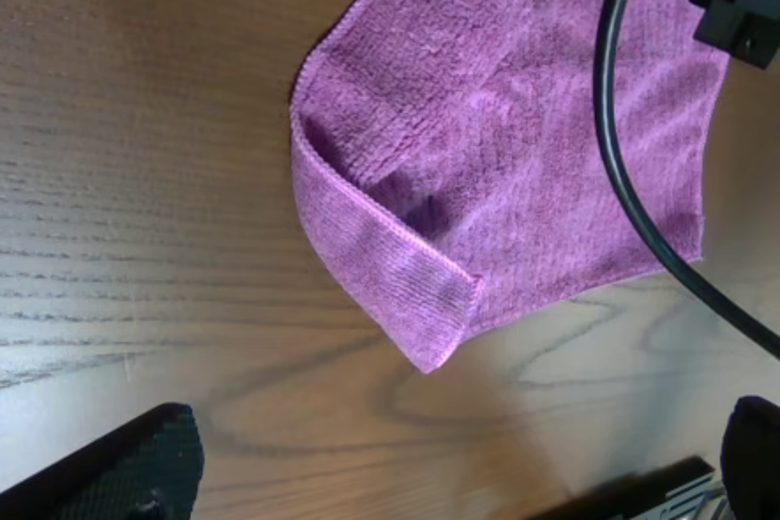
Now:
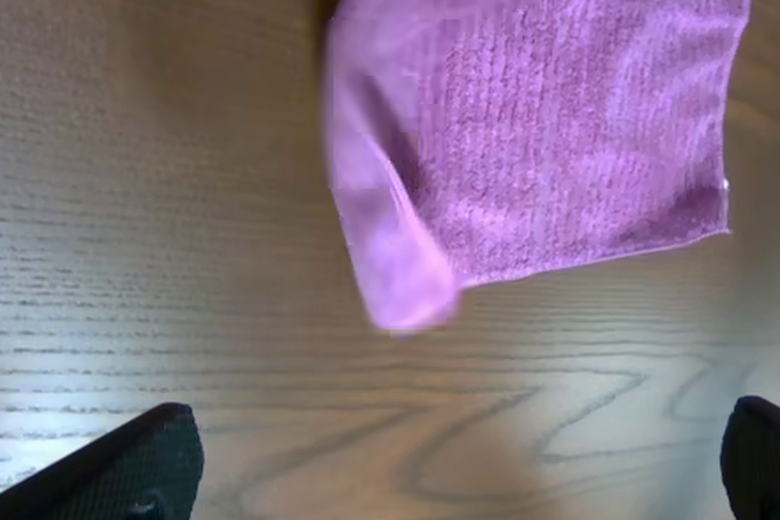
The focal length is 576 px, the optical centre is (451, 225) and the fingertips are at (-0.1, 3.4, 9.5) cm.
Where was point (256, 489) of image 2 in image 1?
[226, 406]
